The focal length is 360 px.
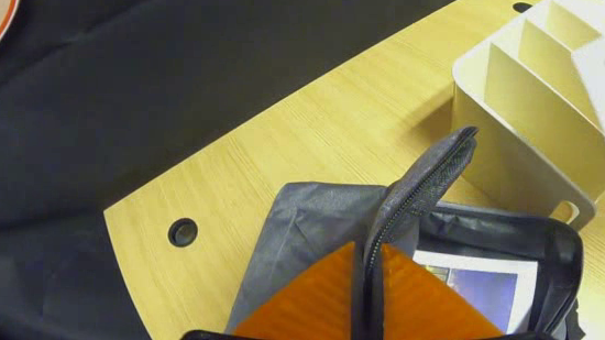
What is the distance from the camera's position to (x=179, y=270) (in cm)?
49.9

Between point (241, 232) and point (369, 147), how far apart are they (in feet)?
0.802

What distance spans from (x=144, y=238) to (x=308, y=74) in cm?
44.0

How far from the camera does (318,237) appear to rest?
1.448 feet

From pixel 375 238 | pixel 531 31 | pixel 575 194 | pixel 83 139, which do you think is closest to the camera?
pixel 375 238

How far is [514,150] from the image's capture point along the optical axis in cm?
32.7

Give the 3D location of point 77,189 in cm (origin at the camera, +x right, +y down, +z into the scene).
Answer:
(-38.0, 5.6, 50.7)

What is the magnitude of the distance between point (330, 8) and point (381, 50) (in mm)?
193

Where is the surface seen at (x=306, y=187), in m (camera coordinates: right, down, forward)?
(0.005, 0.028, 0.484)

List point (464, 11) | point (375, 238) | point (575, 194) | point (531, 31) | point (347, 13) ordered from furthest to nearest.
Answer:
point (464, 11), point (347, 13), point (531, 31), point (575, 194), point (375, 238)

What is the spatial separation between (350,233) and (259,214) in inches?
5.98

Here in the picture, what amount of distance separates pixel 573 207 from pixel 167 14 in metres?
0.525

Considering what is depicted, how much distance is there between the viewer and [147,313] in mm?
467

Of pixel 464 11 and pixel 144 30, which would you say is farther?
pixel 464 11

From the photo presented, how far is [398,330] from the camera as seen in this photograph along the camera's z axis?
0.288 feet

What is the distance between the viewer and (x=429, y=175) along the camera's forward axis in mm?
157

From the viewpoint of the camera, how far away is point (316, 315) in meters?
0.099

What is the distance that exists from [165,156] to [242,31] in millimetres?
272

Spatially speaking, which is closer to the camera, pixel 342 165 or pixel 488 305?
pixel 488 305

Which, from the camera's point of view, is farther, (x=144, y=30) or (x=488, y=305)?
(x=144, y=30)

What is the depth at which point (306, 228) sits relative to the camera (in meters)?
0.452

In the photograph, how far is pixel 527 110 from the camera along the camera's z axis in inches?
14.53

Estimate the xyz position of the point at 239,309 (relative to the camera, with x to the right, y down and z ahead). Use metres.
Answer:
(-0.084, 0.200, 0.407)
